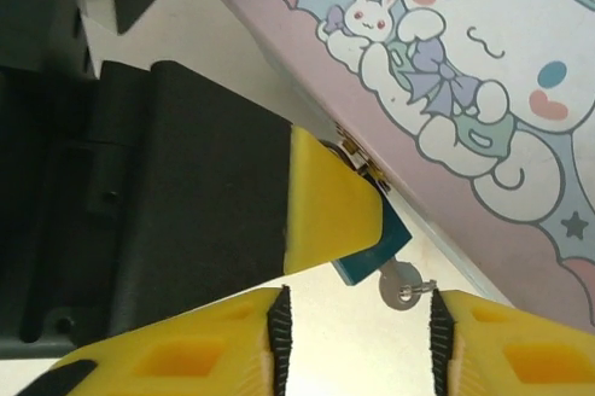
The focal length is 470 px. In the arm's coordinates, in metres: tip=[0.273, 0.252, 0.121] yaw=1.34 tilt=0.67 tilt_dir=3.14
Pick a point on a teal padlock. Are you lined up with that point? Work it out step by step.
Teal padlock: at (390, 234)
Where the gripper would land, going straight down: (402, 270)
Gap right in the picture ≈ 0.001 m
Gap up in the picture ≈ 0.015 m
Picture right, in the arm's axes = (cos(yaw), sin(yaw)) = (cos(1.34), sin(1.34)) = (0.229, 0.973)
Picture up, in the arm's axes = (-sin(yaw), cos(yaw)) = (-0.973, 0.229)
Move = gap right · picture right + gap up · picture up = 0.001 · (0.229, 0.973) + 0.015 · (-0.973, 0.229) = (-0.014, 0.004) m
Target = tip + move = (0.273, 0.252) + (-0.014, 0.004) = (0.259, 0.256) m
Length of the move = √((-0.014)² + 0.004²) = 0.015 m
Lined up (within 0.02 m)? 0.015 < 0.02, so yes
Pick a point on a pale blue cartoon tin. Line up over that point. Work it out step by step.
Pale blue cartoon tin: at (538, 82)
Where the gripper would land, going straight down: (402, 270)
Gap right in the picture ≈ 0.041 m
Gap up in the picture ≈ 0.054 m
Picture right, in the arm's axes = (cos(yaw), sin(yaw)) = (cos(1.34), sin(1.34)) = (0.229, 0.973)
Picture up, in the arm's axes = (-sin(yaw), cos(yaw)) = (-0.973, 0.229)
Move = gap right · picture right + gap up · picture up = 0.041 · (0.229, 0.973) + 0.054 · (-0.973, 0.229) = (-0.043, 0.052) m
Target = tip + move = (0.273, 0.252) + (-0.043, 0.052) = (0.230, 0.304) m
Length of the move = √((-0.043)² + 0.052²) = 0.067 m
Lined up before the move (within 0.02 m)? 0.067 ≥ 0.02, so no
